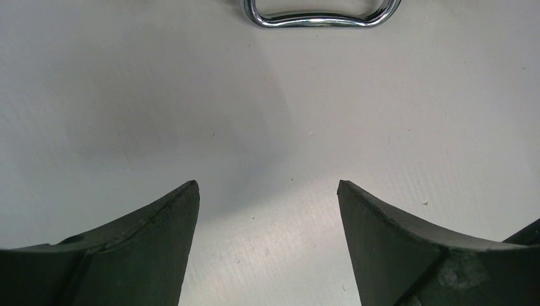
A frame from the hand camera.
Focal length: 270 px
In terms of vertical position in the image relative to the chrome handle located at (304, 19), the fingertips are further down.
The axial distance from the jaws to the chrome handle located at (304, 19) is 0.111 meters.
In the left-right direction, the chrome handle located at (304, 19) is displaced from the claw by 0.025 meters right.
